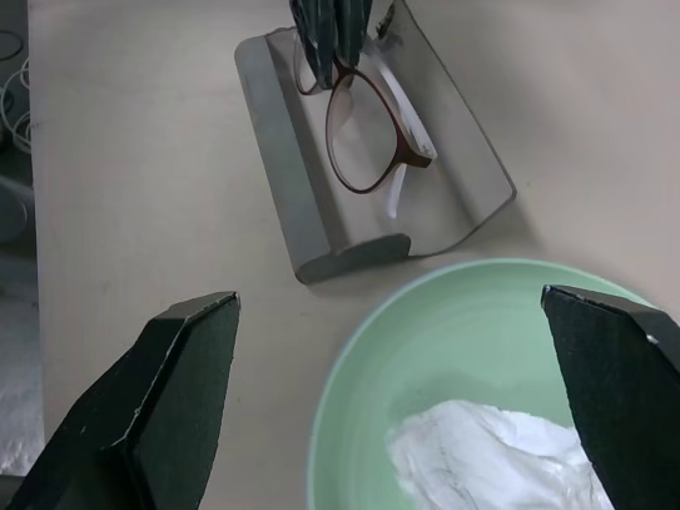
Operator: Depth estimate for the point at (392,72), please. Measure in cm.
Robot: 27.0cm
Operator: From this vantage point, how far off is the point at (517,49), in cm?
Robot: 31.2cm
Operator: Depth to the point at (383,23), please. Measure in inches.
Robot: 10.6in
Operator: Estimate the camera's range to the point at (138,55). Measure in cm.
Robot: 28.3cm
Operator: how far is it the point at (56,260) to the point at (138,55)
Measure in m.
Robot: 0.133m
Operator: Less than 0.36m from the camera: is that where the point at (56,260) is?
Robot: yes
